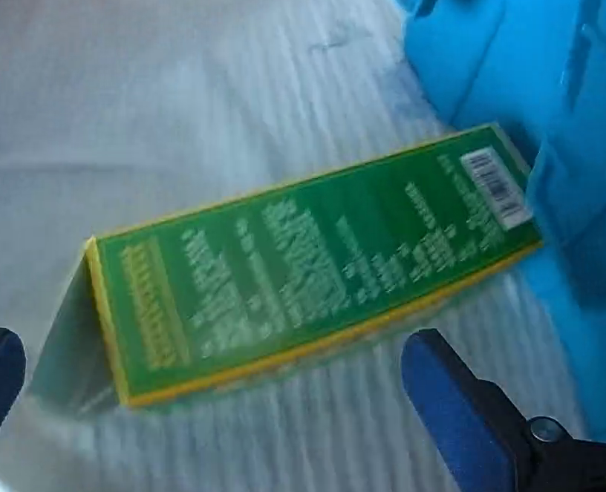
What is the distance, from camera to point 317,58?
0.226 m

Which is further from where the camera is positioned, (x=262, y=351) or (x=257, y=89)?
(x=257, y=89)

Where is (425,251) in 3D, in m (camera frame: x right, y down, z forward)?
(0.038, 0.002, 0.139)

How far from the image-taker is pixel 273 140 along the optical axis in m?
0.197

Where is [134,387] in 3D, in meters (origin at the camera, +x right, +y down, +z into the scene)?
(-0.041, 0.037, 0.107)

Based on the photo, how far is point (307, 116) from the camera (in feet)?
0.675

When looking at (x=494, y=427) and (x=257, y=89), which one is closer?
(x=494, y=427)

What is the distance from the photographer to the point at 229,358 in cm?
11.5

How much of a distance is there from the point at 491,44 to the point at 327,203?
0.102 meters

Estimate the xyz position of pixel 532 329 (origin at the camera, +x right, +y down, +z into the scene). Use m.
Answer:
(0.095, 0.035, 0.170)

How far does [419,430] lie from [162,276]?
102mm

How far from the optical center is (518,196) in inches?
6.20

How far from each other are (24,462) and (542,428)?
153 millimetres

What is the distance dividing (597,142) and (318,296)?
99 mm

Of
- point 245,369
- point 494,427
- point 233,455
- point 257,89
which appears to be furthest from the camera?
point 257,89

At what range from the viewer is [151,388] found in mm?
108

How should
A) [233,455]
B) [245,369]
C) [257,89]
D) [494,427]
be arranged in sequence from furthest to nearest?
1. [257,89]
2. [233,455]
3. [245,369]
4. [494,427]

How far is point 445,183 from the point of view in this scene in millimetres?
152

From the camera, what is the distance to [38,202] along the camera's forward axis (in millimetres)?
171

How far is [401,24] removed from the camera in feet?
0.821

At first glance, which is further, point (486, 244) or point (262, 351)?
point (486, 244)

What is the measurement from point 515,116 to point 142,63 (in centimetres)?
18.1

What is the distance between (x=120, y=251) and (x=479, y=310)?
0.134 meters
